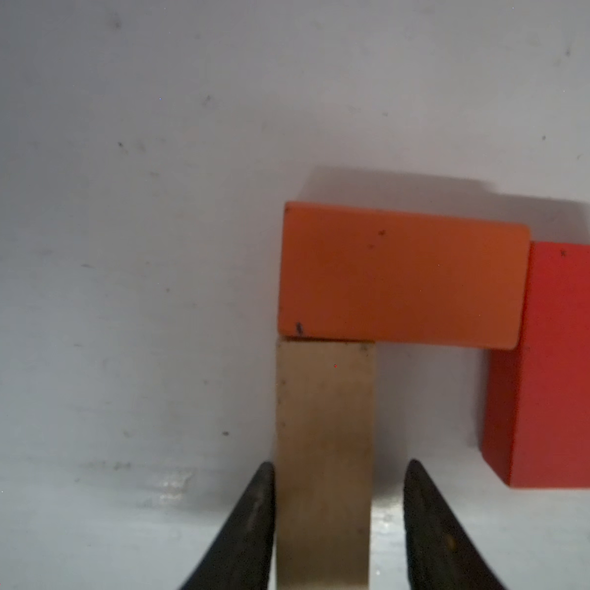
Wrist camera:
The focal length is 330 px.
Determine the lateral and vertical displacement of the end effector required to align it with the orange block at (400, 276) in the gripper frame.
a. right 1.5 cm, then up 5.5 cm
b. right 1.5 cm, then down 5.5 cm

a

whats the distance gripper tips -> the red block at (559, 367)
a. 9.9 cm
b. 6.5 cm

b

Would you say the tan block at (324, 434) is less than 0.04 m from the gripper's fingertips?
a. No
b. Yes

b

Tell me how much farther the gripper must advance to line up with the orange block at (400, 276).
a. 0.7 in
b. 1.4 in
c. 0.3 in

c

